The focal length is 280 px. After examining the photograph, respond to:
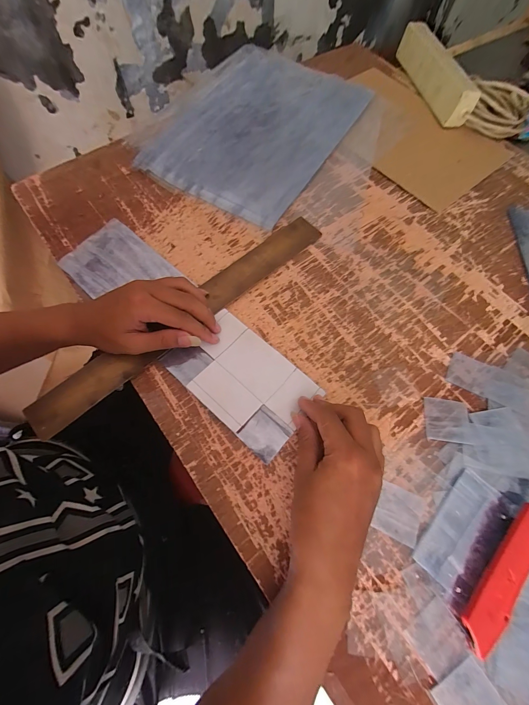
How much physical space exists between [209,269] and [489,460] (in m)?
0.403

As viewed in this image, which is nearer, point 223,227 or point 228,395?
point 228,395

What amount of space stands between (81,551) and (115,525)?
0.140ft

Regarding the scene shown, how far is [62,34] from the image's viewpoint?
0.623 meters

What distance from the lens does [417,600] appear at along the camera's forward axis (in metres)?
0.262

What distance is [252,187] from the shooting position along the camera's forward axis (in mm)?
443

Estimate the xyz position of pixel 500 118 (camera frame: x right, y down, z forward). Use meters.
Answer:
(0.426, -0.422, 0.512)

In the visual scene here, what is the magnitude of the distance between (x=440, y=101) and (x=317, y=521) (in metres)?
0.729

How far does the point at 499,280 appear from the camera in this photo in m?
0.406

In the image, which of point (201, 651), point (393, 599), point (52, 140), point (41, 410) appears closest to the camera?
point (393, 599)

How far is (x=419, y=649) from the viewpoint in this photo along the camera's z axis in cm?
25.0

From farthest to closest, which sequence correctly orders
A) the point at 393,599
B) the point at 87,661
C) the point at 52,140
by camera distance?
the point at 52,140 → the point at 393,599 → the point at 87,661

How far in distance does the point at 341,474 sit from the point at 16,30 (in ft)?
3.357

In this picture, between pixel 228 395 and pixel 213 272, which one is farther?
pixel 213 272

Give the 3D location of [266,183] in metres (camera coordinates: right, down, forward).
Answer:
(0.004, -0.267, 0.448)

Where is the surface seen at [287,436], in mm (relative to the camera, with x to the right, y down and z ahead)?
(25, 93, 312)

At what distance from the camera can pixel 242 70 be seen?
0.543 m

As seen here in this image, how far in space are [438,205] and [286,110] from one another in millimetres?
313

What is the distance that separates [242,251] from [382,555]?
1.296 feet

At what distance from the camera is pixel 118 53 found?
691mm

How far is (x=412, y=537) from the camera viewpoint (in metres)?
0.280

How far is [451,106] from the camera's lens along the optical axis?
19.86 inches

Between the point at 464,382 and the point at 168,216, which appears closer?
the point at 464,382
